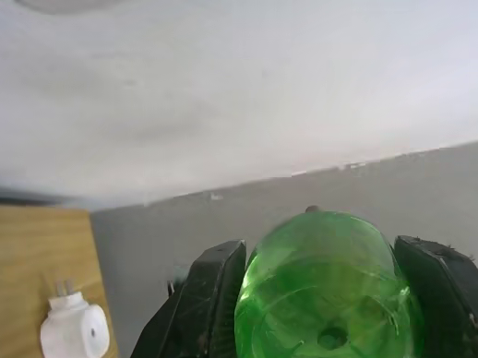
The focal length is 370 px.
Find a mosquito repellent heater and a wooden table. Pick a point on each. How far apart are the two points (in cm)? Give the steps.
Mosquito repellent heater: at (74, 332), depth ≈ 34.9 cm
Wooden table: at (32, 304), depth ≈ 34.2 cm
Difference in the image plane ≈ 4.6 cm
Depth difference = 34.9 − 34.2 = 0.7 cm
Straight-line distance = √(difference in the image plane² + depth difference²) = √(4.6² + 0.7²) = 4.7 cm
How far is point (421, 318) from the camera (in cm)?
7.7
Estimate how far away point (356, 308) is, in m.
0.075
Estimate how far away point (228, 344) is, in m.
0.074
